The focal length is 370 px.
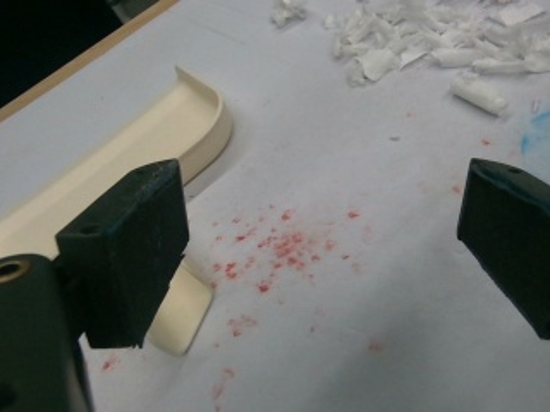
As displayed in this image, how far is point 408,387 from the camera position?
121 millimetres

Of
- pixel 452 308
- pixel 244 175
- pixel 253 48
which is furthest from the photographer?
pixel 253 48

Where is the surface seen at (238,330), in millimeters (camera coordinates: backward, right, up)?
(-155, -15, -51)

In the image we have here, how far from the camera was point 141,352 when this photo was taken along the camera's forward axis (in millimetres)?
166

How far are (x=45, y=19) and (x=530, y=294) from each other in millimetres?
1812

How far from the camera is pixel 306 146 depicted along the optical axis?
0.20m

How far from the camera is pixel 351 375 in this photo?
13.0 centimetres

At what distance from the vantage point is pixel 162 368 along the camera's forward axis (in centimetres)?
15.8

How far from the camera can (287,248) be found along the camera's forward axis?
0.17m

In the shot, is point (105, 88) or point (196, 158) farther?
point (105, 88)

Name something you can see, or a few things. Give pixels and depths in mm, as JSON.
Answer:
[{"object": "cream dustpan", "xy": [124, 150], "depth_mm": 261}]

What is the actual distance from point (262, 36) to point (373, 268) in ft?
0.72

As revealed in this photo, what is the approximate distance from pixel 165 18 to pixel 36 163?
0.636 ft

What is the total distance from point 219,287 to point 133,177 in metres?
0.09

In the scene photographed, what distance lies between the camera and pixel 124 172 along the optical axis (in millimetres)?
246

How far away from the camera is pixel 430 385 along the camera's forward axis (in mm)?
119

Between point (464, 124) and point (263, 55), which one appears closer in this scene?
point (464, 124)

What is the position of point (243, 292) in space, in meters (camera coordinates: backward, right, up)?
(-0.165, -0.014, -0.038)
